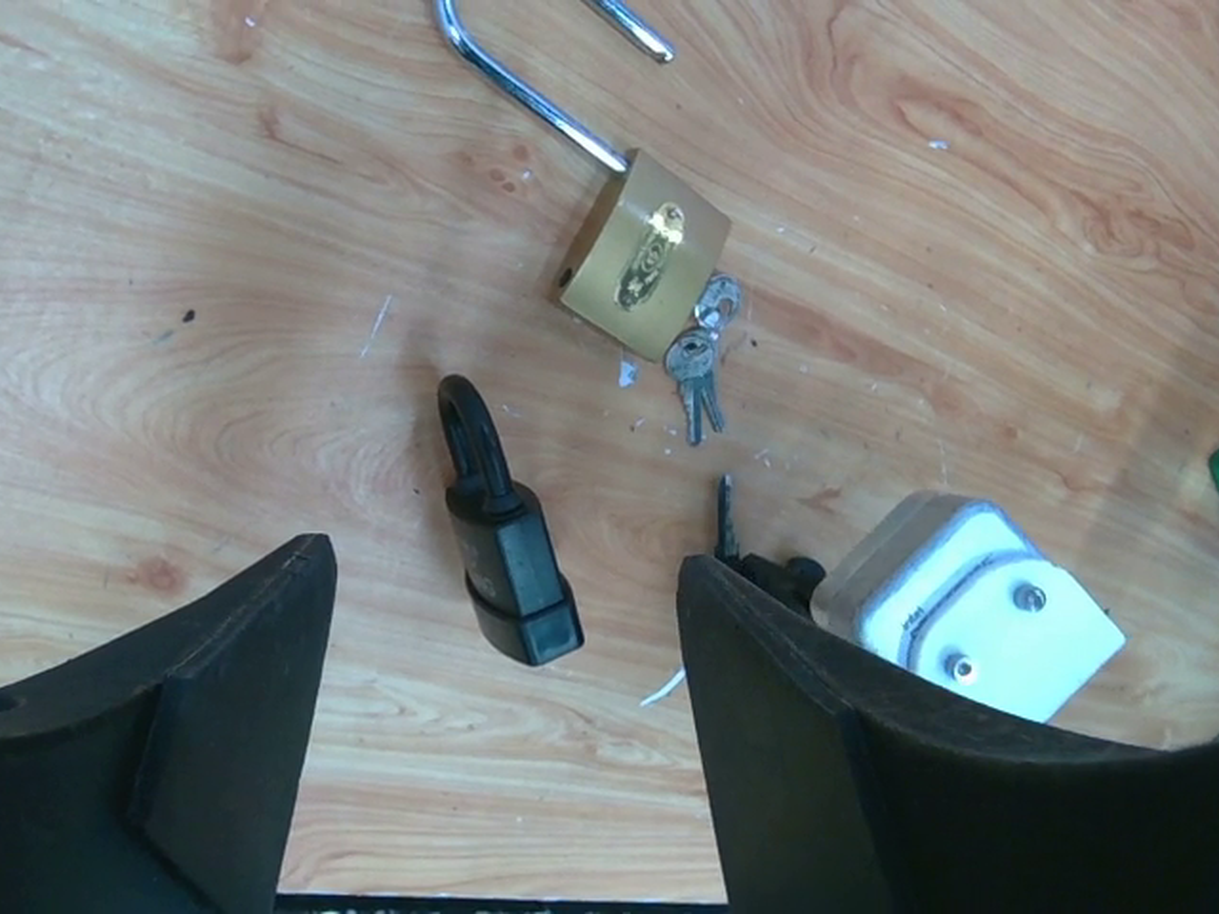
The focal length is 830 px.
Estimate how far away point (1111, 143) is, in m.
0.36
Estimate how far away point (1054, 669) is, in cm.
16.5
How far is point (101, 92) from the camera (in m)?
0.22
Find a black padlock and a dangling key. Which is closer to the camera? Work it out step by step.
Black padlock: at (524, 604), depth ≈ 24.6 cm
Dangling key: at (692, 357), depth ≈ 30.5 cm
Comparison: 24.6 < 30.5
Closer: black padlock
